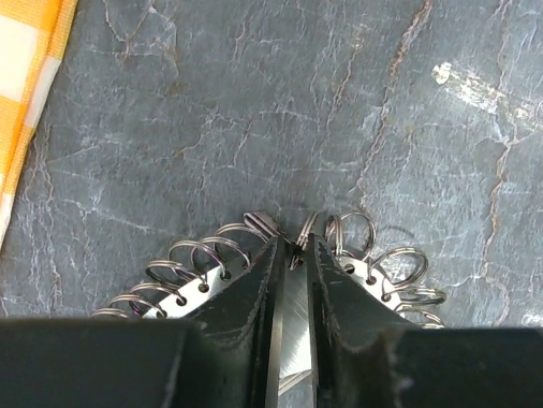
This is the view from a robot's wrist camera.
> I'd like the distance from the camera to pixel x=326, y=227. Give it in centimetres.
15.7 cm.
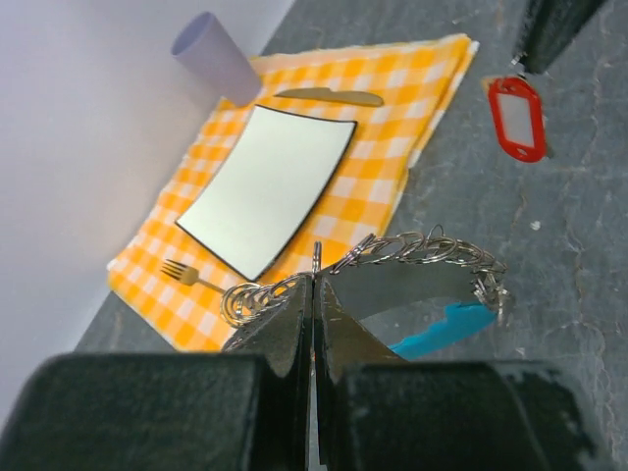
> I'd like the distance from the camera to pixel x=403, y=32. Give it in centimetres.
49.2 cm.
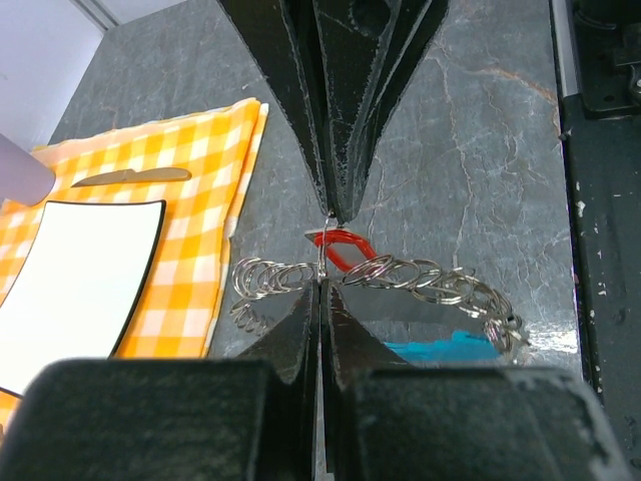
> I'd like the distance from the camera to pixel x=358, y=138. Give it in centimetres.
10.9 cm.
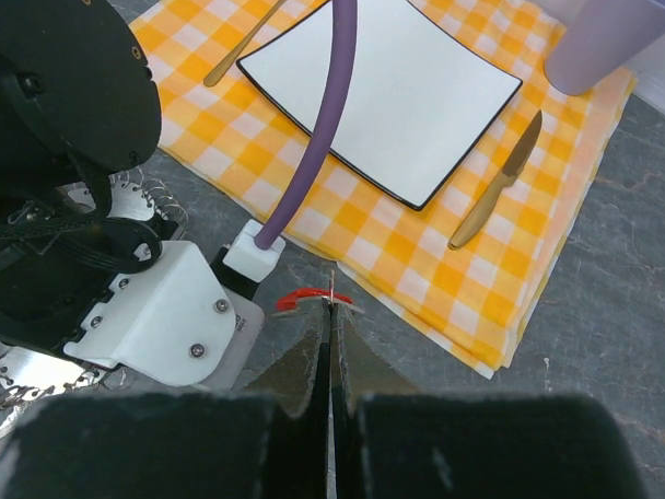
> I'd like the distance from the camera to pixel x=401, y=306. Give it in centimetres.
35.4 cm.
